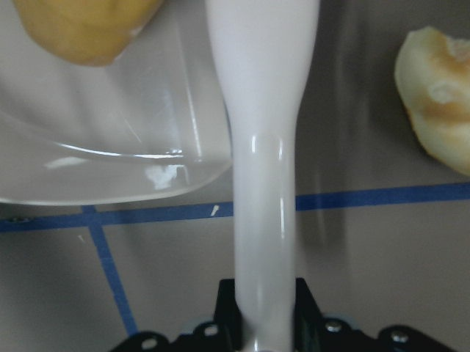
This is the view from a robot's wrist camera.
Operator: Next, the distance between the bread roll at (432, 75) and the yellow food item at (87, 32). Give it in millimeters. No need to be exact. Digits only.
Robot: 145
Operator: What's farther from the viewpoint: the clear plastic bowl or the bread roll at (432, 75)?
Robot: clear plastic bowl
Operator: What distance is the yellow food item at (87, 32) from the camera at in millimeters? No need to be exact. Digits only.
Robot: 148
